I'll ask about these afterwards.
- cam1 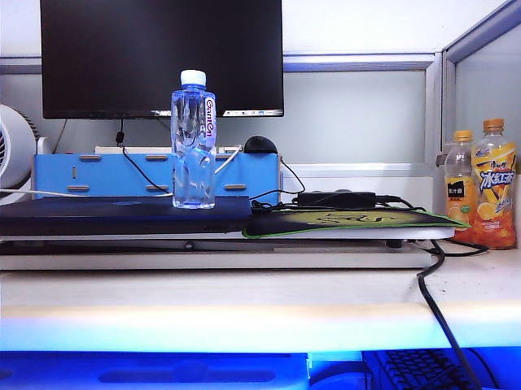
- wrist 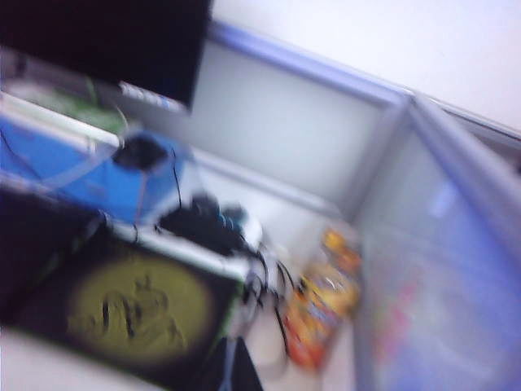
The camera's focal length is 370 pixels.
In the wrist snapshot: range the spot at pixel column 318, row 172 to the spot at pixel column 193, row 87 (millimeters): 344
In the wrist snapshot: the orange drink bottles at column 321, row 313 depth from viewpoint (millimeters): 585
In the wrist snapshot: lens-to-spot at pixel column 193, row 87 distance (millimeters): 711
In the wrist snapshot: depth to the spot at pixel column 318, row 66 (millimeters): 767
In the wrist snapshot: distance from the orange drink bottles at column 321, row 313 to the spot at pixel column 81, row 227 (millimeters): 432
